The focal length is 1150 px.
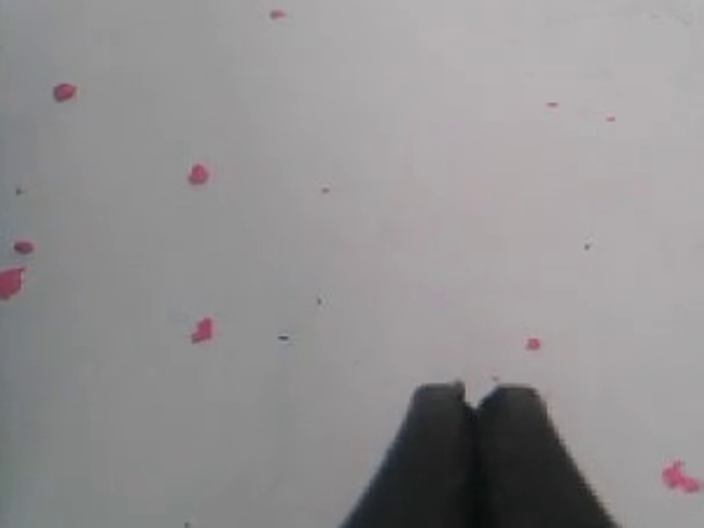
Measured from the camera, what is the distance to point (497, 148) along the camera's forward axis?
0.367 metres

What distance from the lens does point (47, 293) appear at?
1.220 feet

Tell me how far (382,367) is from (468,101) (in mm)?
114

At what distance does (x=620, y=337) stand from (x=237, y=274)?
0.390 feet

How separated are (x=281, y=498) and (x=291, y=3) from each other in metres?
0.232

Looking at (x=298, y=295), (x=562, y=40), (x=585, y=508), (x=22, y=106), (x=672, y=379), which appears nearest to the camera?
(x=585, y=508)

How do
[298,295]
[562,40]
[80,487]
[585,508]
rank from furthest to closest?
[562,40] > [298,295] > [80,487] > [585,508]

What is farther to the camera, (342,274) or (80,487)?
(342,274)

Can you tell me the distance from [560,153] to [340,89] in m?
0.091

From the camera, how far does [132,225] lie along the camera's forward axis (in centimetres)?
38.4

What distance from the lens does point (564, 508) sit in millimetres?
91

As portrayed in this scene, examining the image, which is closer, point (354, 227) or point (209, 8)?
point (354, 227)

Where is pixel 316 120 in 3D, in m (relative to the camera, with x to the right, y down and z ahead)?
(-0.012, -0.050, 0.400)

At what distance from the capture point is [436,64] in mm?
407

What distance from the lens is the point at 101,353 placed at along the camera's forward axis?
1.139ft

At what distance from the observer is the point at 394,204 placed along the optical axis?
1.182 ft

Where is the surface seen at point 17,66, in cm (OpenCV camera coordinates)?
(-13.4, -8.0, 47.5)

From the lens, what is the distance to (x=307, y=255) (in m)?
0.353

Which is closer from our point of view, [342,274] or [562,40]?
[342,274]

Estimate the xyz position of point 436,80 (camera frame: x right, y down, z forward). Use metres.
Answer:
(0.029, -0.064, 0.400)

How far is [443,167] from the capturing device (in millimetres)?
367

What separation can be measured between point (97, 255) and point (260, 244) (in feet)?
0.179

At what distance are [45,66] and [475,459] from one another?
0.406 m
